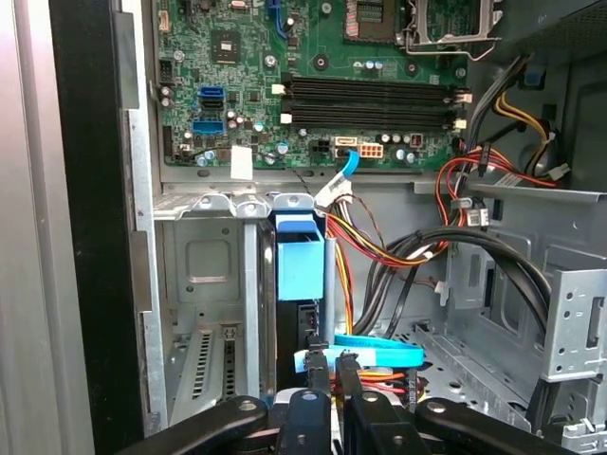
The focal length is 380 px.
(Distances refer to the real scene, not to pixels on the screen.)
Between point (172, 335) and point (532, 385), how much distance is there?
266 mm

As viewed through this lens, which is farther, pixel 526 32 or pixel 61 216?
pixel 61 216

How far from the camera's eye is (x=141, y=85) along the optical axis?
0.441 ft

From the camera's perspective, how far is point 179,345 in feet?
0.973

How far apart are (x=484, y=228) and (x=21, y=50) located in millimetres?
370

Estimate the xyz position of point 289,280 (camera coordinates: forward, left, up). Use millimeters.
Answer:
(167, 6, -21)

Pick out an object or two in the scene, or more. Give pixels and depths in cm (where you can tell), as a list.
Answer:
- blue flat cable (379, 352)
- disk (299, 268): 16.7 cm

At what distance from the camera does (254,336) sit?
0.565 ft

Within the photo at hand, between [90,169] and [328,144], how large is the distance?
19.1cm

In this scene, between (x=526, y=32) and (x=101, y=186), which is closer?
(x=101, y=186)

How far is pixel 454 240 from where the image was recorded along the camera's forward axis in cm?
27.2

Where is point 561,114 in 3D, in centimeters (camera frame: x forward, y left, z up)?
(34.5, -24.0, 11.0)

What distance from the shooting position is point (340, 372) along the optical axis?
0.148 meters

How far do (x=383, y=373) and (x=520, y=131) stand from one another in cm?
27.7

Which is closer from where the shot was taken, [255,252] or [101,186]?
[101,186]

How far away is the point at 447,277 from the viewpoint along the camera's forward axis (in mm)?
293

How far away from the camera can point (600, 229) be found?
0.202m

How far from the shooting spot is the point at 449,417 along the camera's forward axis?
3.97 inches
